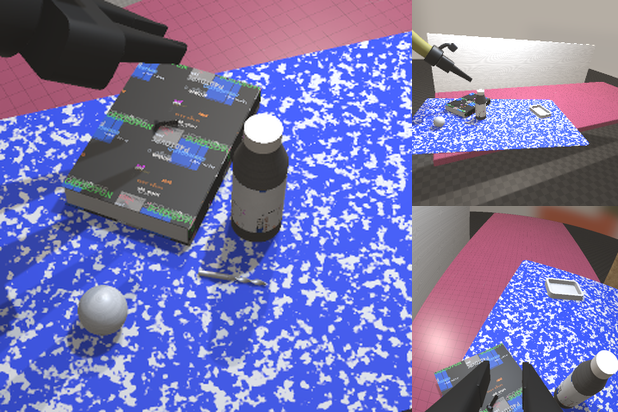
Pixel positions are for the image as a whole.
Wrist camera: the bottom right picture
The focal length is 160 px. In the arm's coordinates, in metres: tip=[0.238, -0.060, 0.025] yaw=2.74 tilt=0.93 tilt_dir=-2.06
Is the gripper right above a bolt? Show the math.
Bolt: at (492, 403)
Going straight down, the gripper lands at: (500, 401)
Offset right in the picture ≈ -0.012 m
Offset up in the picture ≈ -0.005 m
Picture right, in the arm's axes = (cos(yaw), sin(yaw)) = (cos(2.74), sin(2.74)) = (-0.920, 0.391)
Picture up, in the arm's axes = (-sin(yaw), cos(yaw)) = (-0.391, -0.920)
Move = offset right × picture right + offset up × picture up = -0.012 × (-0.920, 0.391) + (-0.005) × (-0.391, -0.920) = (0.013, 0.000) m
New position = tip + move = (0.238, -0.060) + (0.013, 0.000) = (0.251, -0.060) m
Length of the move = √(0.013² + 0.000²) = 0.013 m
Lined up (within 0.02 m)? 0.013 < 0.02, so yes
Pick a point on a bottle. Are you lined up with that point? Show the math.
Bottle: at (586, 380)
Going straight down, the gripper lands at: (500, 401)
Offset right in the picture ≈ 0.091 m
Offset up in the picture ≈ 0.007 m
Picture right, in the arm's axes = (cos(yaw), sin(yaw)) = (cos(2.74), sin(2.74)) = (-0.920, 0.391)
Picture up, in the arm's axes = (-sin(yaw), cos(yaw)) = (-0.391, -0.920)
Move = offset right × picture right + offset up × picture up = 0.091 × (-0.920, 0.391) + 0.007 × (-0.391, -0.920) = (-0.086, 0.029) m
New position = tip + move = (0.238, -0.060) + (-0.086, 0.029) = (0.152, -0.031) m
Length of the move = √((-0.086)² + 0.029²) = 0.091 m
Lined up (within 0.02 m)? 0.091 ≥ 0.02, so no
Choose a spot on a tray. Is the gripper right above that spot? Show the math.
Tray: at (563, 288)
Going straight down, the gripper lands at: (500, 401)
Offset right in the picture ≈ 0.148 m
Offset up in the picture ≈ 0.306 m
Picture right, in the arm's axes = (cos(yaw), sin(yaw)) = (cos(2.74), sin(2.74)) = (-0.920, 0.391)
Picture up, in the arm's axes = (-sin(yaw), cos(yaw)) = (-0.391, -0.920)
Move = offset right × picture right + offset up × picture up = 0.148 × (-0.920, 0.391) + 0.306 × (-0.391, -0.920) = (-0.256, -0.224) m
New position = tip + move = (0.238, -0.060) + (-0.256, -0.224) = (-0.018, -0.284) m
Length of the move = √((-0.256)² + (-0.224)²) = 0.340 m
Lined up (within 0.02 m)? 0.340 ≥ 0.02, so no
